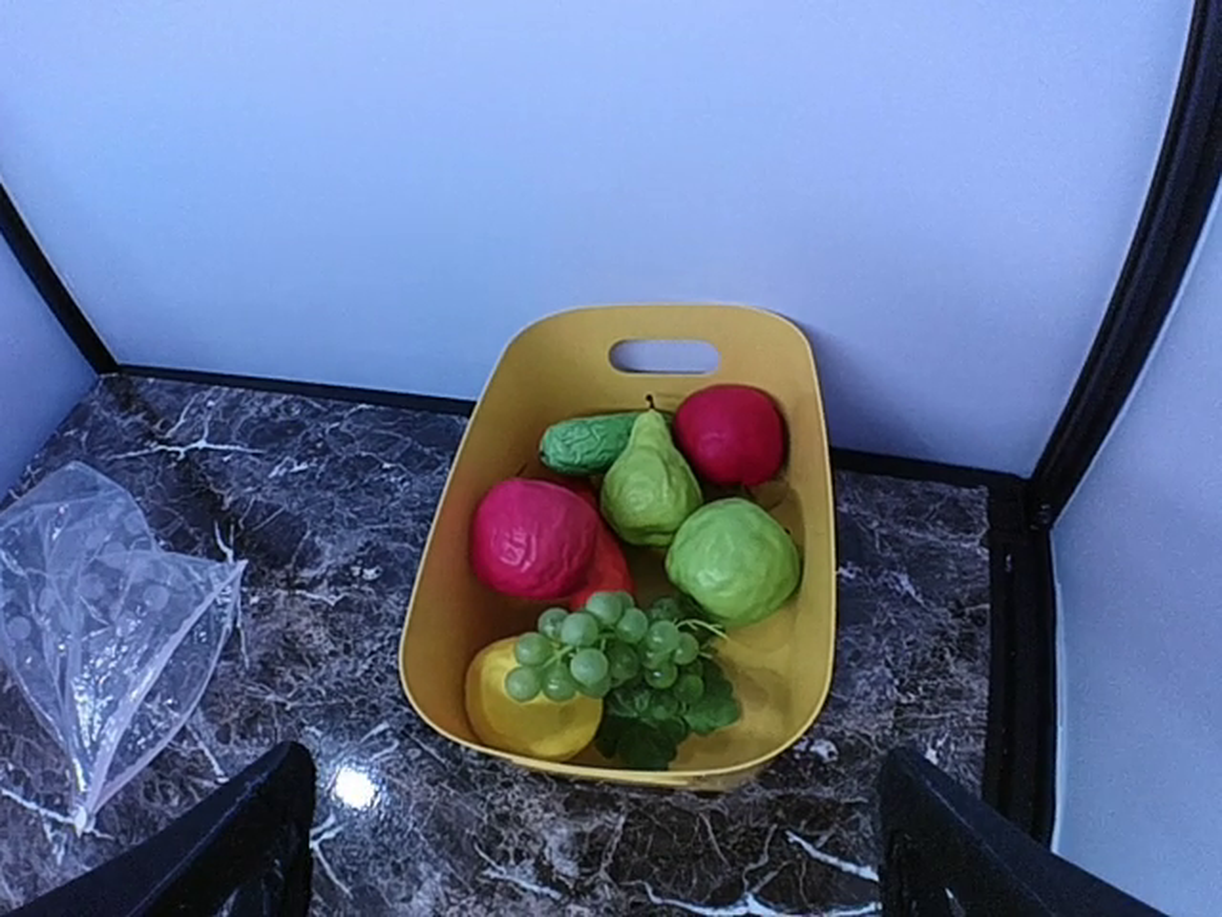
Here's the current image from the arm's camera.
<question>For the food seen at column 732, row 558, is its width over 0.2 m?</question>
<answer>no</answer>
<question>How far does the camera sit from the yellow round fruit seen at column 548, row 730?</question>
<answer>12.6 in</answer>
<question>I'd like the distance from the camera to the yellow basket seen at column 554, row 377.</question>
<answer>18.7 in</answer>
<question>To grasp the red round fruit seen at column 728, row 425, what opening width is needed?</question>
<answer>3.0 in</answer>
